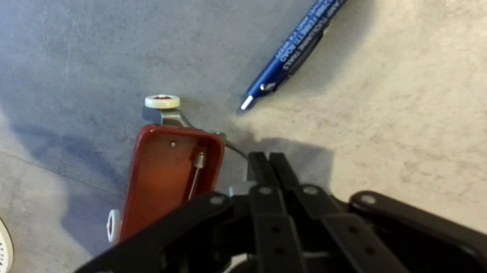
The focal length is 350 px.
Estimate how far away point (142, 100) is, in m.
0.227
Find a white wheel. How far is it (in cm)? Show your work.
Position in the image: (158, 102)
Edge pixels: (144, 101), (179, 101)
Apparent span = 179 - 144 = 35 px
Physical span: about 2.1 cm
Depth = focal length * physical span / apparent span = 350 * 2.1 / 35 = 21.0 cm
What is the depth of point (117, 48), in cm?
21.9
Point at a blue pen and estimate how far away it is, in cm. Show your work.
Position in the image: (299, 46)
Edge pixels: (295, 28), (316, 44)
Apparent span = sqrt((316 - 295)^2 + (44 - 28)^2) = 26 px
Physical span: about 1.4 cm
Depth = focal length * physical span / apparent span = 350 * 1.4 / 26 = 18.8 cm
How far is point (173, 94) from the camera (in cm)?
21.9
